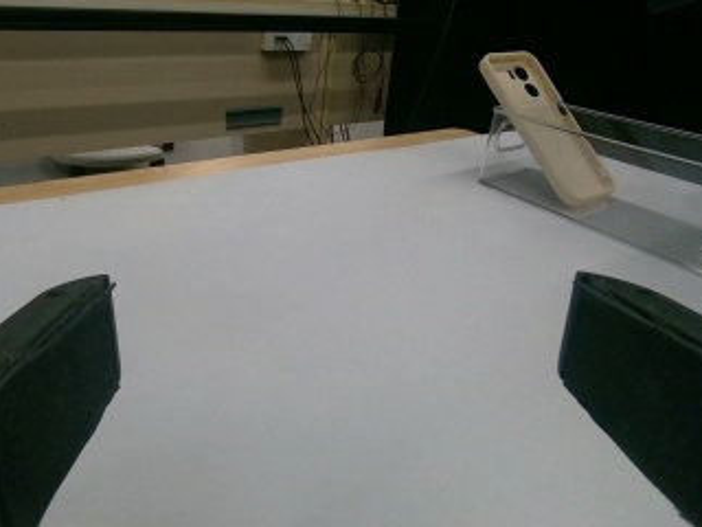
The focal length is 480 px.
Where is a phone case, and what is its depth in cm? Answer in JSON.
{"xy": [514, 75], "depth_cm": 48.1}
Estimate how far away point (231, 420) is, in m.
0.203
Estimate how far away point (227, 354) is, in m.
0.238
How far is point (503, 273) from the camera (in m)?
0.324
